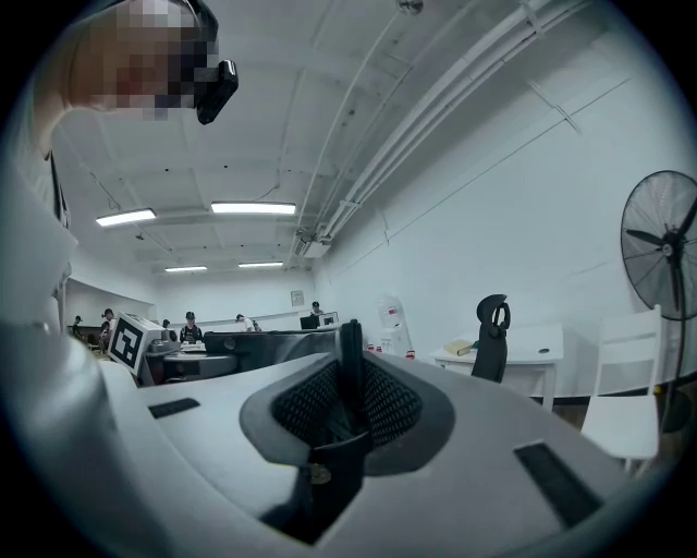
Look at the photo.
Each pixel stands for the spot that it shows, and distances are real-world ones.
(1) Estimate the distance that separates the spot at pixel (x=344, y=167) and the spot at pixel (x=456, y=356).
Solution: That's roughly 8.8 feet.
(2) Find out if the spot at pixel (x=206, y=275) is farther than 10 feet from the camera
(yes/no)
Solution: yes
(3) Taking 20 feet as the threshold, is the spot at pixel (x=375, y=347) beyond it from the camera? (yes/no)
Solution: no
